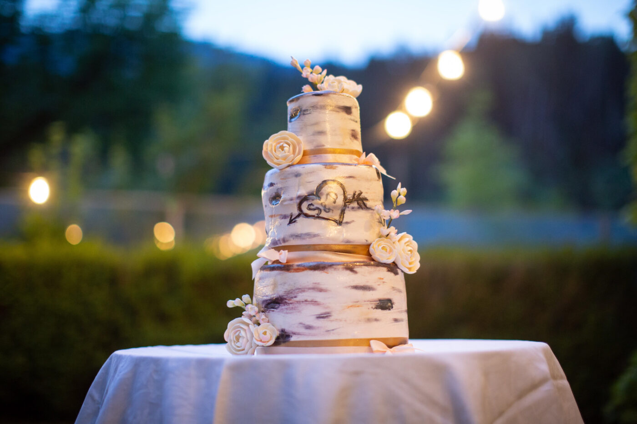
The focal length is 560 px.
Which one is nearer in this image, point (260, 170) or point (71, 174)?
point (71, 174)

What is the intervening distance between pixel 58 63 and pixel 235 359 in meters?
13.9

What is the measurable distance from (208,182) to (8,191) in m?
12.1

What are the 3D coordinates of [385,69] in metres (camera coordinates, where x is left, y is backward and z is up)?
(-4.79, -40.59, 10.28)

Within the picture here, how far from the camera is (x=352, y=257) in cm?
242

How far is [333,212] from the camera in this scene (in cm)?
244

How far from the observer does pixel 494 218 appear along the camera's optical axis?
55.8ft

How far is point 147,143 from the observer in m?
14.7

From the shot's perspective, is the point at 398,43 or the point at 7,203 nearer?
the point at 7,203

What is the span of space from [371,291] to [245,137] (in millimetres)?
36629

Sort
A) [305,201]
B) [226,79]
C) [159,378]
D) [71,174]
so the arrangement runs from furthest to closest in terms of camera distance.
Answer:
[226,79], [71,174], [305,201], [159,378]

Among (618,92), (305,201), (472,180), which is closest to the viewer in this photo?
(305,201)

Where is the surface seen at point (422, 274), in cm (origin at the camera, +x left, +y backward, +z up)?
(-132, -720, -80)

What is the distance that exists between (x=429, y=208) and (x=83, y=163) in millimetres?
12524

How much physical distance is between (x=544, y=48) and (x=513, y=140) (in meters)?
6.03

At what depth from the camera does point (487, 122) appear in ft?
114

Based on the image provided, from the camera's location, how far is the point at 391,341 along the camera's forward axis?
234cm

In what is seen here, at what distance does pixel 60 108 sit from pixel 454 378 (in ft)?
44.9

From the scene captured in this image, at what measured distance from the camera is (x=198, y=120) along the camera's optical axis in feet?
93.3

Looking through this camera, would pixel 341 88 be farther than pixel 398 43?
No

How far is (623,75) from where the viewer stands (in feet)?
101

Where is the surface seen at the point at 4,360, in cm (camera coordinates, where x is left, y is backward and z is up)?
(350, -630, -166)

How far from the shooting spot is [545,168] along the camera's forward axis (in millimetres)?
33375
